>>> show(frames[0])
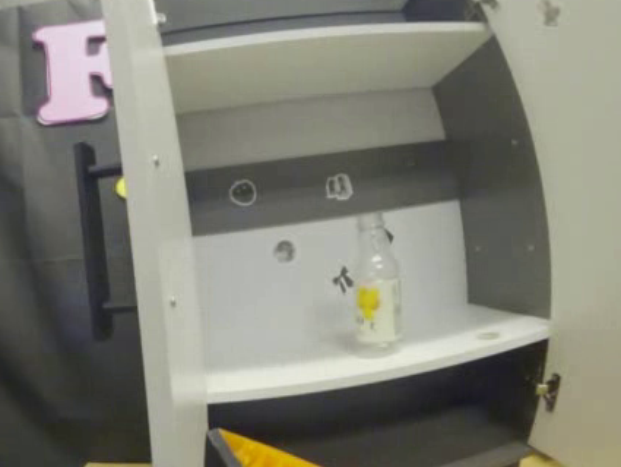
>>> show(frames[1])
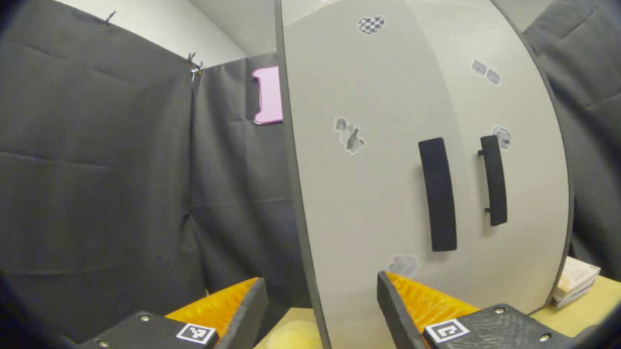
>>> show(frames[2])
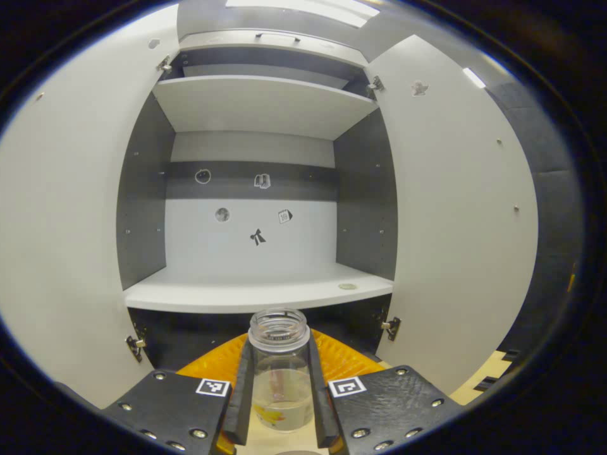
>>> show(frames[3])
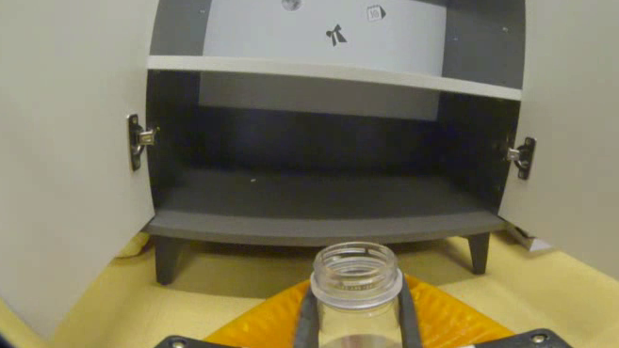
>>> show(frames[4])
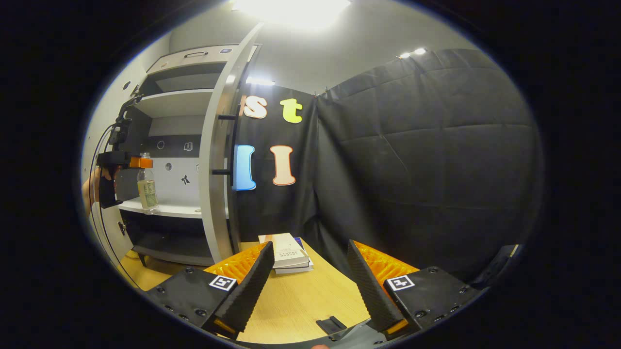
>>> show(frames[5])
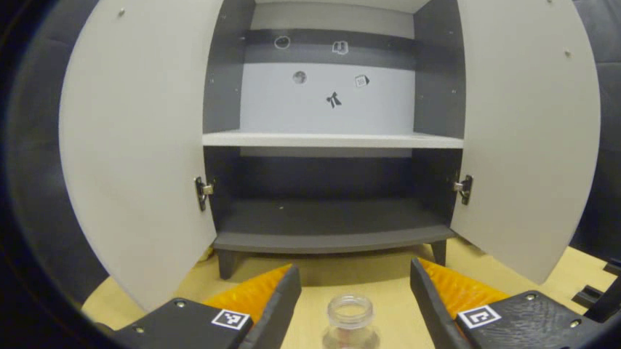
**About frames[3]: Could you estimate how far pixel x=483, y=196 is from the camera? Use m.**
Pixel x=483, y=196 sits 0.406 metres from the camera.

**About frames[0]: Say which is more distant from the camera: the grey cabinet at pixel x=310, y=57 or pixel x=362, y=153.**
Comparing the grey cabinet at pixel x=310, y=57 with pixel x=362, y=153, the object at greater depth is pixel x=362, y=153.

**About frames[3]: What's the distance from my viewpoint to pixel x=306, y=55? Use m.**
The distance from the camera to pixel x=306, y=55 comes out to 0.548 metres.

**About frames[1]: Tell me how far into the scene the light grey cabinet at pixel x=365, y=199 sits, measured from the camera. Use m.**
Along the camera's viewing axis, the light grey cabinet at pixel x=365, y=199 is 0.353 metres out.

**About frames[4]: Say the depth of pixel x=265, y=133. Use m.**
The range from the camera to pixel x=265, y=133 is 0.974 metres.

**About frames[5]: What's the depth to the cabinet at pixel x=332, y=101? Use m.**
By my estimate, the cabinet at pixel x=332, y=101 is 0.612 metres from the camera.

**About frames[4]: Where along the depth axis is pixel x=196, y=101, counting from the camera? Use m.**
Measured from the camera, pixel x=196, y=101 is 0.415 metres away.

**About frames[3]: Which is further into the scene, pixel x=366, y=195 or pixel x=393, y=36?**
Between pixel x=366, y=195 and pixel x=393, y=36, the one lying at greater depth is pixel x=393, y=36.

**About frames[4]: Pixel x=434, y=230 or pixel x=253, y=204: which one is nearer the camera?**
From the camera's viewpoint, the closer of pixel x=434, y=230 and pixel x=253, y=204 is pixel x=434, y=230.

